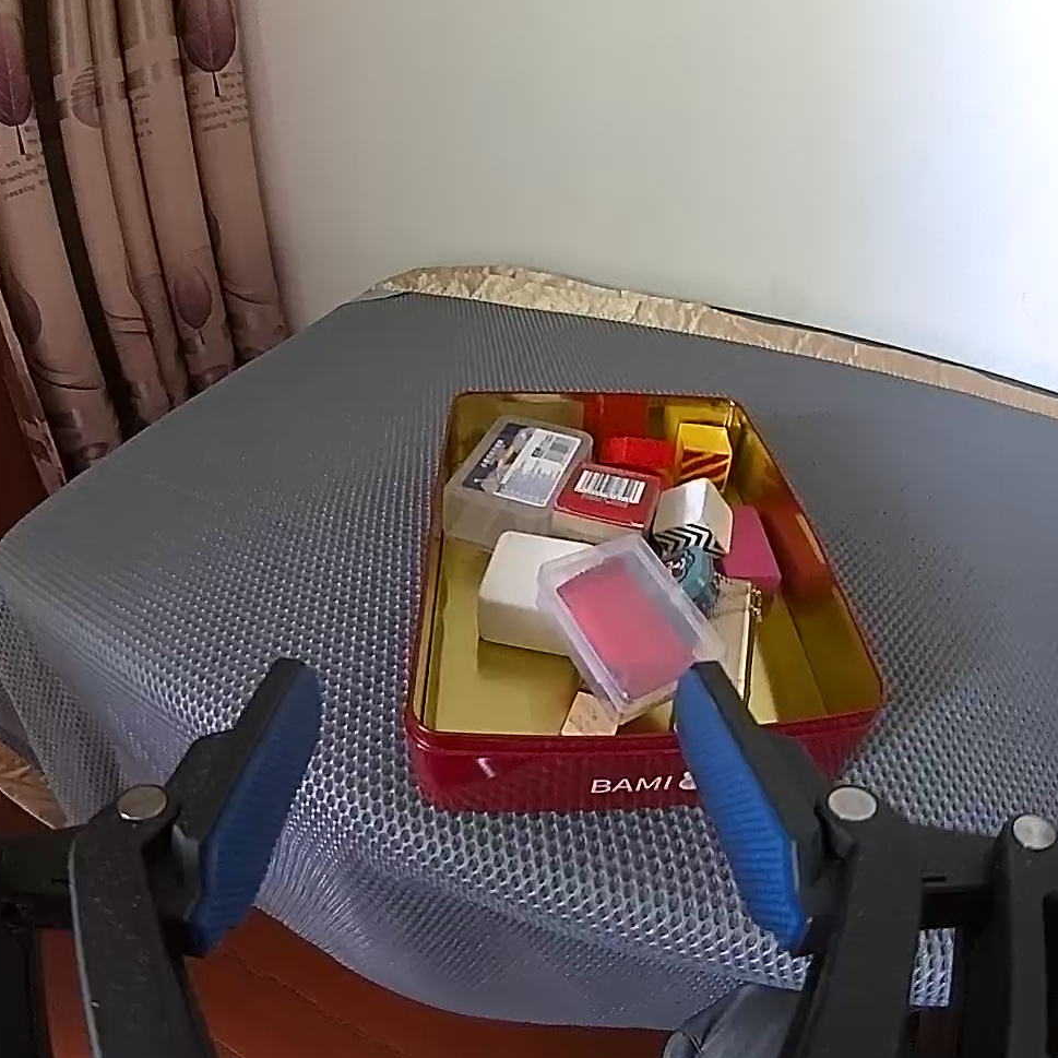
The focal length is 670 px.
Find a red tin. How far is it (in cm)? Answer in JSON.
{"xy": [640, 783], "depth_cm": 22.7}
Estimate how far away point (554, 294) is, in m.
0.707
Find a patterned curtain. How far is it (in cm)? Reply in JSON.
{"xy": [105, 171], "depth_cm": 65.7}
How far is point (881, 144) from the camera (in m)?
0.506
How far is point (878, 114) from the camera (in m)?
0.490
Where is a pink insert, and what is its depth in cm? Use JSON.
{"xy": [629, 636], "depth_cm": 27.0}
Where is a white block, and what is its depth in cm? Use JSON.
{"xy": [520, 597], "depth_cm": 30.0}
